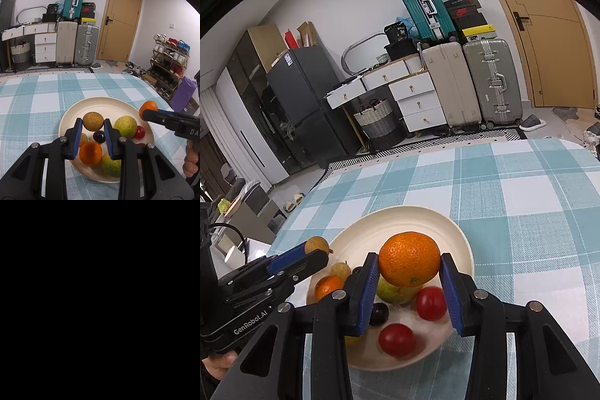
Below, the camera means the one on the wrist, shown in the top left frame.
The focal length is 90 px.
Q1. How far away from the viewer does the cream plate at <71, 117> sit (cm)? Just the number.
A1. 18.9

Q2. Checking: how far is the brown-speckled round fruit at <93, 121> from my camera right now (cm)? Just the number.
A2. 11.6

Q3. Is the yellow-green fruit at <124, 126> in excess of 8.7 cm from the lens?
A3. yes

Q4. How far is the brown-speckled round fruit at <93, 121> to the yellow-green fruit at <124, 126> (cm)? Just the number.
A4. 7.4

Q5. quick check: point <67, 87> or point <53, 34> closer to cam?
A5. point <67, 87>

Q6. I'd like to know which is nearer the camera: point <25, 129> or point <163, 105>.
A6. point <25, 129>

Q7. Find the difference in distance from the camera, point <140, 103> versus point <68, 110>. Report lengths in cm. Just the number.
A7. 12.8

